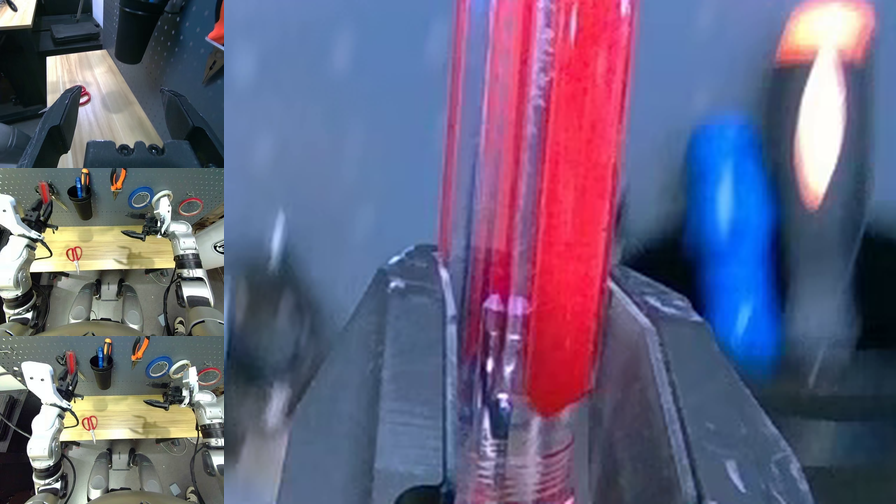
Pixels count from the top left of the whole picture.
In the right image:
The red-handled slim screwdriver at 535,189 and the spot at 533,264: distance?
-> 0.009m
What's the depth to the red-handled slim screwdriver at 535,189?
A. 0.107m B. 0.728m C. 0.203m D. 0.384m
-> A
I'd like to know which is nearer the camera: the spot at 291,109 or the spot at 497,52.
A. the spot at 497,52 B. the spot at 291,109
-> A
Is the gap between the camera and the spot at 309,446 smaller than 0.042m?
A. Yes B. No
-> B
Where along the depth axis is the spot at 579,32, counting from the camera?
A. 0.053m B. 0.104m C. 0.202m
-> B
Is it the spot at 274,399 or the spot at 533,264 that's farther from the camera?
A. the spot at 274,399 B. the spot at 533,264
-> A
What's the distance from my viewpoint to the spot at 718,102?
A. 0.130m B. 0.263m
-> B
What is the distance between the spot at 291,109 and the spot at 274,399, measured point to point?
A. 0.075m B. 0.041m C. 0.023m D. 0.138m
-> A
